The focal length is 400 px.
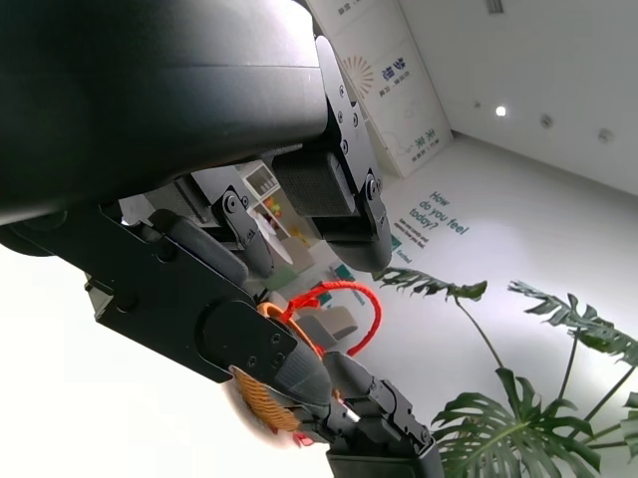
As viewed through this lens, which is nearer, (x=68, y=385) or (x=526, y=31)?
(x=68, y=385)

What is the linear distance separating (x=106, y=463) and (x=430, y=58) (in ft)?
12.645

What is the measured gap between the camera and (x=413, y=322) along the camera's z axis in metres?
3.002

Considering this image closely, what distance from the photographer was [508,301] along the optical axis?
2708 mm

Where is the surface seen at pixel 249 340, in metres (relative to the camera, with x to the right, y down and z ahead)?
(-0.020, 0.027, 0.106)

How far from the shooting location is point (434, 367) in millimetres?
2698

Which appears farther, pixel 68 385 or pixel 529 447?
pixel 529 447

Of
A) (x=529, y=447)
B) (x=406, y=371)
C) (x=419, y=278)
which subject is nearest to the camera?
(x=529, y=447)

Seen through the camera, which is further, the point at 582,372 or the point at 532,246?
the point at 532,246

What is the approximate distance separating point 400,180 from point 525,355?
2220mm

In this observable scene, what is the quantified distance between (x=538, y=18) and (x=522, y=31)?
0.161 metres

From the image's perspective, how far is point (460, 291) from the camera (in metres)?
2.011

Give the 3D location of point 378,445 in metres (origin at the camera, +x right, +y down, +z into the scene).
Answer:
(0.037, 0.141, 0.268)

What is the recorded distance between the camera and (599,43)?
216.9 cm

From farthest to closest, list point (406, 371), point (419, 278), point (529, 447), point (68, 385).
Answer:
point (406, 371)
point (419, 278)
point (529, 447)
point (68, 385)

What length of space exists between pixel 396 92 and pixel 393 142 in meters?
0.489

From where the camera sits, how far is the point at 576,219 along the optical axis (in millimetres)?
2812

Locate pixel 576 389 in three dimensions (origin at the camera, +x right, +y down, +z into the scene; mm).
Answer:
(1389, 832, 2152)

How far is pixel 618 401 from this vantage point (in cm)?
202.2

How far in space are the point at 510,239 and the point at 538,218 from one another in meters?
0.262

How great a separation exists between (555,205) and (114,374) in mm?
3292

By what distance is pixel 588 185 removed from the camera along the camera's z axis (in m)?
2.929

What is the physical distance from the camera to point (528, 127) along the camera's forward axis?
10.169ft
